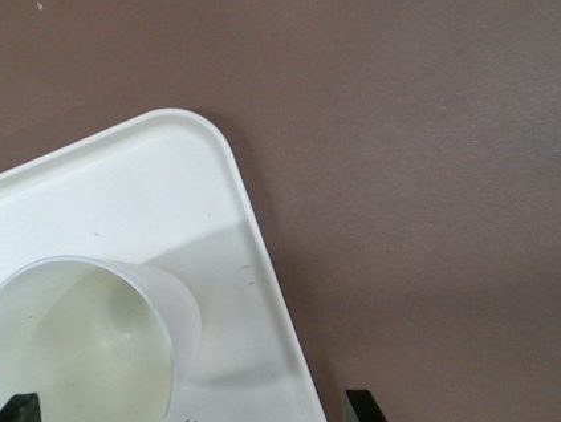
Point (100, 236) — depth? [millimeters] Approx. 254 millimeters
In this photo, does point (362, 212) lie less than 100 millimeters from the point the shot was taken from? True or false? False
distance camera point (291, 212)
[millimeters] Approx. 249 millimeters
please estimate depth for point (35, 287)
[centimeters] Approx. 19.6 centimeters
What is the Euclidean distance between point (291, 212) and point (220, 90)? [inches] Approx. 2.7 inches
